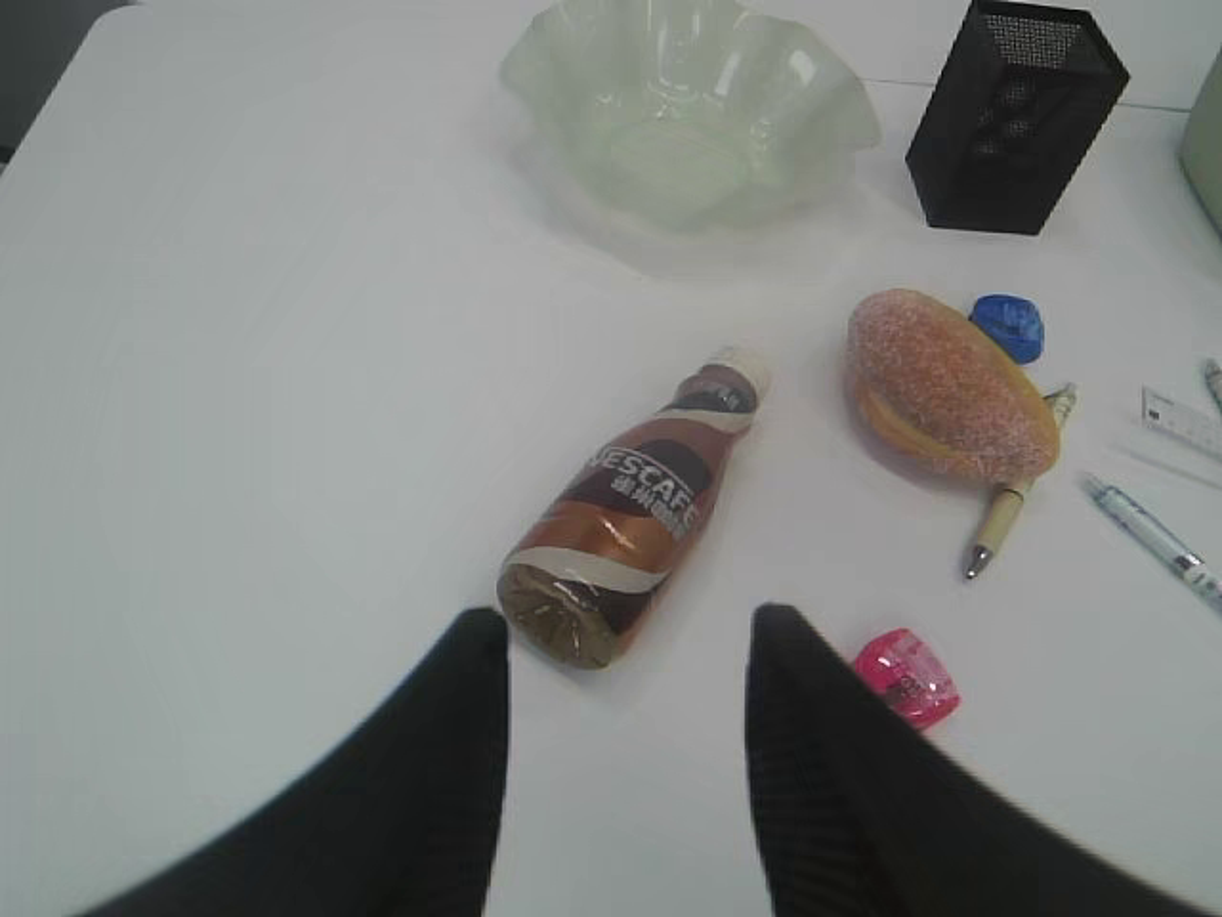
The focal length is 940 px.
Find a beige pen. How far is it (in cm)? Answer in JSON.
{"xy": [1007, 501], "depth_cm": 43.7}
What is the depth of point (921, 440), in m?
0.433
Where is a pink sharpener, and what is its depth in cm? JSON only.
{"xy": [902, 669], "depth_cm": 37.0}
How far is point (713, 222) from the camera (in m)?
0.553
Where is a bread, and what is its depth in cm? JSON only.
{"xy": [940, 390], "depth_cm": 41.8}
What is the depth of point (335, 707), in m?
0.350
